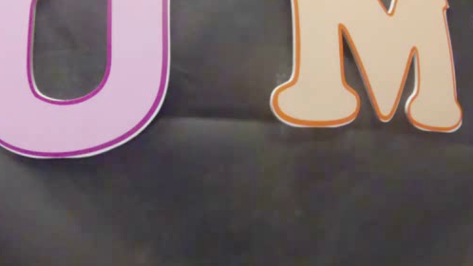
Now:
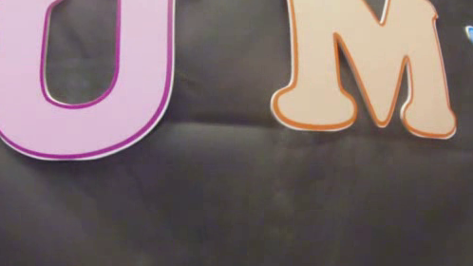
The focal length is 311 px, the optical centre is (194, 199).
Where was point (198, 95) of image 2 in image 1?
[195, 88]
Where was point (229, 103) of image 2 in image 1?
[228, 96]
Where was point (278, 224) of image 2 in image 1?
[279, 222]
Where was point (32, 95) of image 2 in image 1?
[20, 91]
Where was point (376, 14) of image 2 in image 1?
[384, 3]
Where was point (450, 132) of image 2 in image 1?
[456, 125]
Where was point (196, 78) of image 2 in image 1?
[193, 71]
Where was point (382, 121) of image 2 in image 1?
[385, 115]
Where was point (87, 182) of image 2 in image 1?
[80, 181]
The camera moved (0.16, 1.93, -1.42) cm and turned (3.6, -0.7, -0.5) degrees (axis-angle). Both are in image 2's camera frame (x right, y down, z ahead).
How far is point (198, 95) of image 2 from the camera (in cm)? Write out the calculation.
In image 1: (195, 88)
Lens distortion: too large to triangulate
Depth ≈ 32.8 cm
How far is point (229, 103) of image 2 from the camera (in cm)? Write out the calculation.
In image 1: (228, 96)
Lens distortion: too large to triangulate
Depth ≈ 33.1 cm
